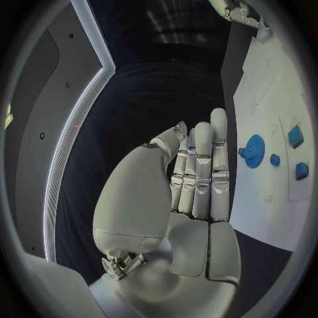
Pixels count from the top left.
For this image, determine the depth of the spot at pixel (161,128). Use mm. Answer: Looks like 674 millimetres.
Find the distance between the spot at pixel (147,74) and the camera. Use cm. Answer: 93.9 centimetres or so.
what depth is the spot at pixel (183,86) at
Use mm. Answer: The depth is 754 millimetres.
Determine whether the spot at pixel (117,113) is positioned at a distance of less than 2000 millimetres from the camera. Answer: Yep
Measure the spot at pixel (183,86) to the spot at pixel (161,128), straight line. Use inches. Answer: The distance is about 17.7 inches.
